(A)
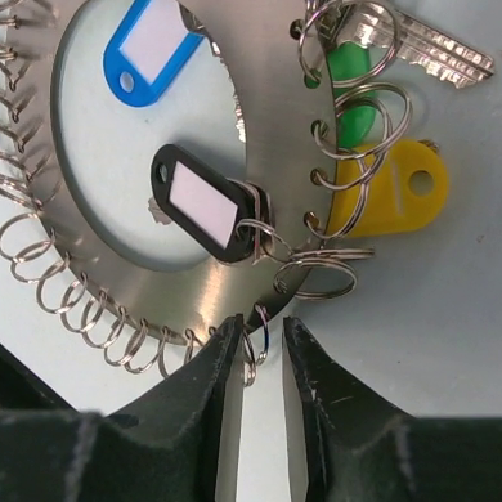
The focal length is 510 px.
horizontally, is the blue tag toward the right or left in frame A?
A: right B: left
B

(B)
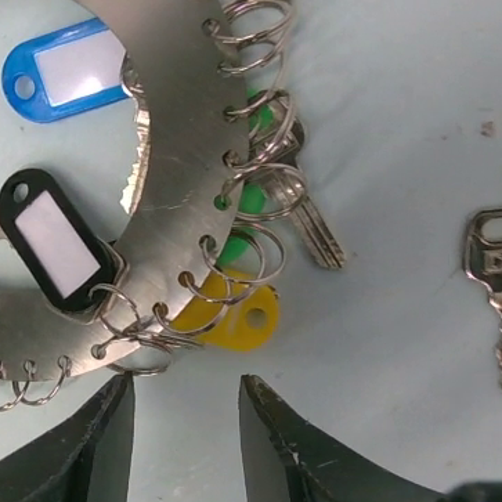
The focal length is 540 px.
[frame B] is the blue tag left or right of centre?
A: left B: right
A

